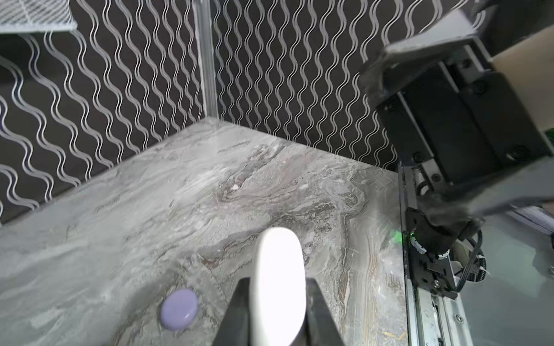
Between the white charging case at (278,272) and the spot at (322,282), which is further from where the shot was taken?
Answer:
My answer is the spot at (322,282).
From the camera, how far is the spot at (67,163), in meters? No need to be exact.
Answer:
0.51 meters.
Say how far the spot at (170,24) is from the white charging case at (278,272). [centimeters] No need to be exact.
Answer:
About 80 centimeters apart.
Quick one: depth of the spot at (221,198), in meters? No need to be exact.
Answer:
Close to 0.52 meters.
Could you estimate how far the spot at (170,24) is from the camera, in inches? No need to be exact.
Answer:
Roughly 26 inches.
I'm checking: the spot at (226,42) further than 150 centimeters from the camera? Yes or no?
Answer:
no
